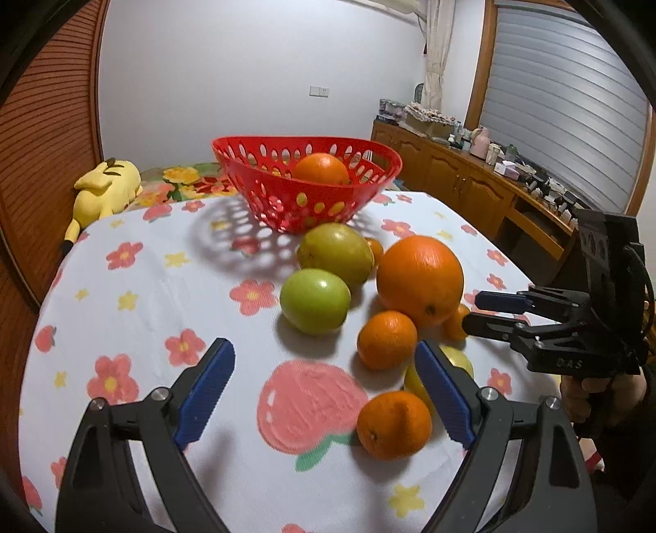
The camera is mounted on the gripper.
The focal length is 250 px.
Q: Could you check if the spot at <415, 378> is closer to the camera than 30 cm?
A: Yep
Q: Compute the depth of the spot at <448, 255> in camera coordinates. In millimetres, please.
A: 187 mm
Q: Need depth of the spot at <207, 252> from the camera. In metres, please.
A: 0.260 m
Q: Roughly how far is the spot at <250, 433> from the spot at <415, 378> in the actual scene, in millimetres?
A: 112 mm
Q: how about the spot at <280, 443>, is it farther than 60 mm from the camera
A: Yep
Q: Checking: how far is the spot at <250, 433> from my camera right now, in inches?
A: 5.2 in
